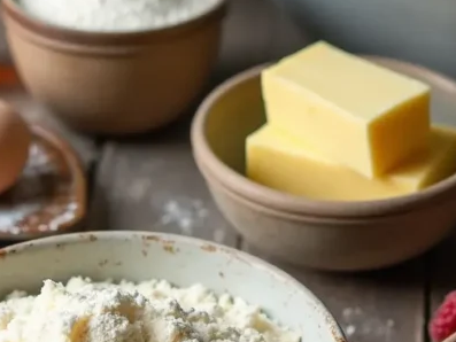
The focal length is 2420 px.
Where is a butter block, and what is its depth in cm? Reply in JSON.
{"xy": [342, 180], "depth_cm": 99.7}
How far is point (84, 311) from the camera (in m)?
0.845
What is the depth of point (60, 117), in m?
1.103
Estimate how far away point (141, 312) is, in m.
0.857
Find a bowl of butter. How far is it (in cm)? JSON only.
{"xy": [344, 157], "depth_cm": 99.4}
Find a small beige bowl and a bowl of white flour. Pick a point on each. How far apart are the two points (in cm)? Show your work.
Small beige bowl: pixel (327, 217), depth ≈ 97.1 cm
Bowl of white flour: pixel (114, 26), depth ≈ 106.6 cm
Offset across the image ≈ 12.4 cm
Depth offset = 106.6 - 97.1 = 9.5 cm
Total distance = √(offset across the image² + depth offset²) = √(12.4² + 9.5²) = 15.6 cm
